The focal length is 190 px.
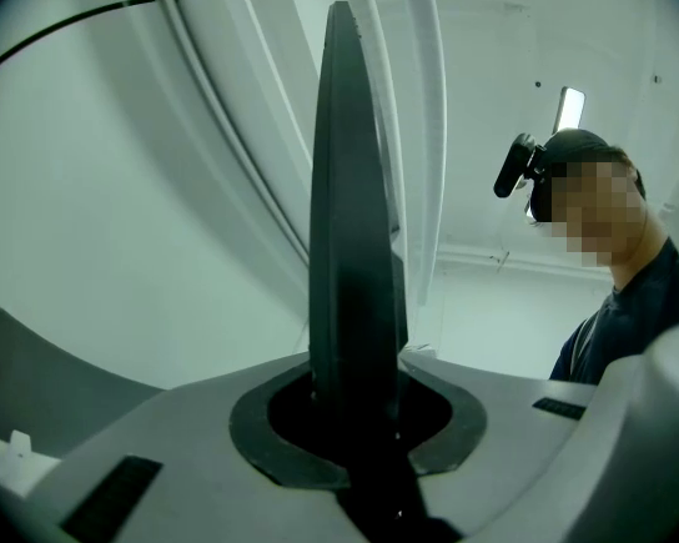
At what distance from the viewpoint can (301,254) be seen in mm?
1074

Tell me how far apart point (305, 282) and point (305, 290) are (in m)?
0.05

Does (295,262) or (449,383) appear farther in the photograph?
(295,262)

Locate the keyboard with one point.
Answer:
(352, 251)

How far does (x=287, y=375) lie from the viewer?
7.9 cm

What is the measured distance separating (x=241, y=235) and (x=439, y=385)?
81.9 centimetres

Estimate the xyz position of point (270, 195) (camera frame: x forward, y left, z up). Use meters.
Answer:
(0.815, 0.326, 0.351)

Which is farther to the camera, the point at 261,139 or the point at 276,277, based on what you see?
the point at 276,277

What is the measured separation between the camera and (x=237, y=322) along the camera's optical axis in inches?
28.19

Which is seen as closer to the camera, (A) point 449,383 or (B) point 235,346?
(A) point 449,383

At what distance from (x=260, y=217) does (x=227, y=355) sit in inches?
23.36

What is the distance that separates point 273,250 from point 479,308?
153.2cm

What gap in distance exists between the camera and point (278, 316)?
944mm

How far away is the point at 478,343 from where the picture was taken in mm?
1165

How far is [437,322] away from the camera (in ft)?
4.41

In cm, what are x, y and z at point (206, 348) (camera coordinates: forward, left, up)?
(58.3, 47.4, -28.1)

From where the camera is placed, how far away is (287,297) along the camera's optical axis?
1009 millimetres

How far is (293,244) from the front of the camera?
3.338 feet
